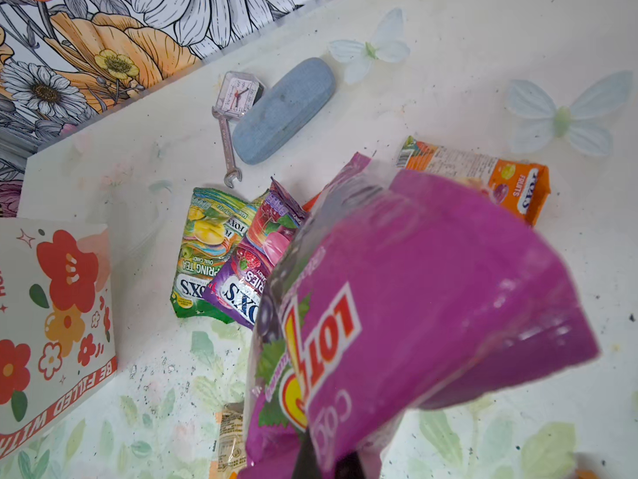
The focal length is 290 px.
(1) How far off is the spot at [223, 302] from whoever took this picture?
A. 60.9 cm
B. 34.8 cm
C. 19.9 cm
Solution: B
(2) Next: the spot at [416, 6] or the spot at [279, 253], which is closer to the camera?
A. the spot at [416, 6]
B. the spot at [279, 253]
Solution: B
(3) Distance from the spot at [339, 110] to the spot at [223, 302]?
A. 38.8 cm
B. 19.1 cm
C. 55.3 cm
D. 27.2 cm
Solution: D
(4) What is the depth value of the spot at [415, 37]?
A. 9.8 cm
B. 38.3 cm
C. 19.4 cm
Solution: B
